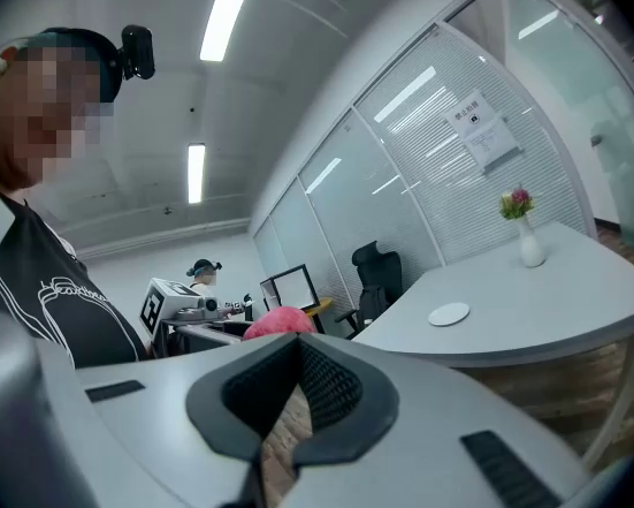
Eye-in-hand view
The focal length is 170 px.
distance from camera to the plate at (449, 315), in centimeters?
54.5 centimeters.
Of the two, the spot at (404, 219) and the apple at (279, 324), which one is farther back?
The spot at (404, 219).
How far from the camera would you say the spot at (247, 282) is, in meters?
3.696 meters.
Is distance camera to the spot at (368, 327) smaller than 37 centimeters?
No.
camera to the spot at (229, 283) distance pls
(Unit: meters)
3.493 meters.
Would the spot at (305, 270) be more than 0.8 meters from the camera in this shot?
Yes.
